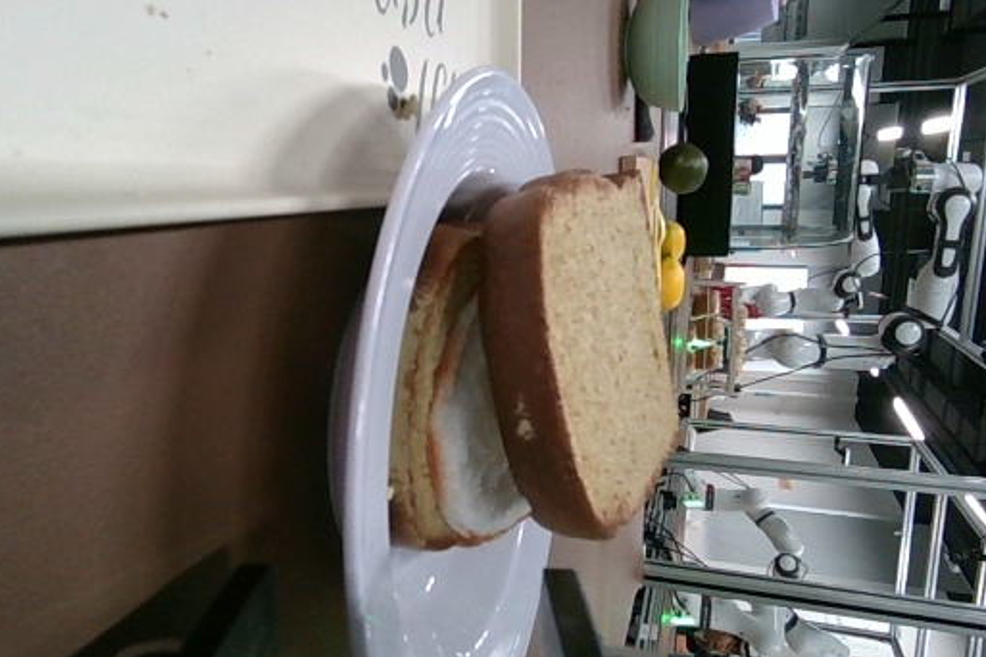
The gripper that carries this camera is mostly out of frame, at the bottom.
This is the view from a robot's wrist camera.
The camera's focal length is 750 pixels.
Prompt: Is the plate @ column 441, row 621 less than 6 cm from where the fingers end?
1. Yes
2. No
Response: 2

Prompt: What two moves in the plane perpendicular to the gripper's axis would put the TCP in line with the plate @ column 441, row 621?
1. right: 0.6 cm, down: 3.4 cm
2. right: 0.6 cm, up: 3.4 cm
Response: 1

